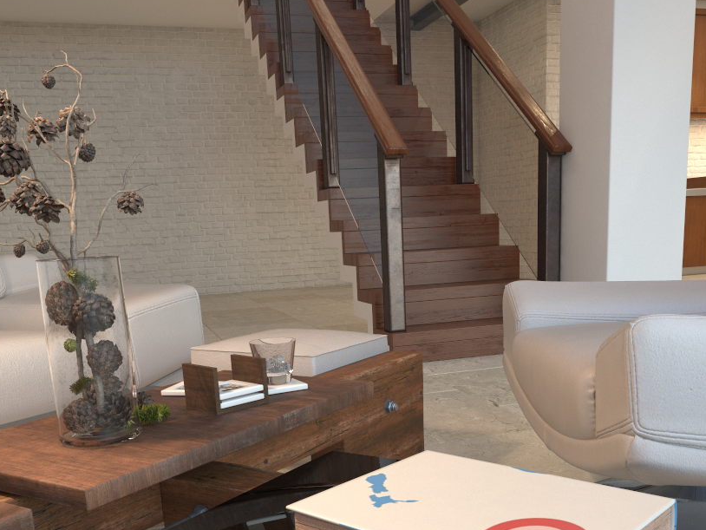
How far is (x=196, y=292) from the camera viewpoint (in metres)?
2.64

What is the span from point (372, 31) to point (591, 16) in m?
2.99

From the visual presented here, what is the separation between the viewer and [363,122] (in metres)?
4.16

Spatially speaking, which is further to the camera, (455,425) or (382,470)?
(455,425)

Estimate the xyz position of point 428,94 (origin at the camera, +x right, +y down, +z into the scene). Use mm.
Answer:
(526, -1160, 5587)

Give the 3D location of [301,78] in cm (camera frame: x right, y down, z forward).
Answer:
(-34, -121, 535)

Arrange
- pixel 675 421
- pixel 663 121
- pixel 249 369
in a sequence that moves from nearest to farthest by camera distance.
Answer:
pixel 675 421
pixel 249 369
pixel 663 121

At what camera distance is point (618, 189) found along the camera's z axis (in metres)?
3.72

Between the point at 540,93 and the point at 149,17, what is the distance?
414 cm

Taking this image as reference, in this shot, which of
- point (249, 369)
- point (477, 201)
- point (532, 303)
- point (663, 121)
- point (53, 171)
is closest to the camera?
point (249, 369)

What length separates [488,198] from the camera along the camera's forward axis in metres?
4.76

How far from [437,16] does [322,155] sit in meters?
1.20

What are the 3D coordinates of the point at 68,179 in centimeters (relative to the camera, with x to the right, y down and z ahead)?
(-304, -88, 849)

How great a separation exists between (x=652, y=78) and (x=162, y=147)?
614 centimetres

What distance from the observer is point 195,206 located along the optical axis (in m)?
8.89

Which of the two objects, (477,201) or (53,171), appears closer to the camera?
(477,201)

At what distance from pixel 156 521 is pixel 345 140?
3.47 meters

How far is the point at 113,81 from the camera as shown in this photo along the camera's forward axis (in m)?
8.61

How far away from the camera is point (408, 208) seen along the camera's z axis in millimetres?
4847

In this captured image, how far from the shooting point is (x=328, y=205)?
4.75m

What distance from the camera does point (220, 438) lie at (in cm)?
113

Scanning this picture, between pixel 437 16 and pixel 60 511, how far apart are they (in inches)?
191

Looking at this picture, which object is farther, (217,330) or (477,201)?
(217,330)
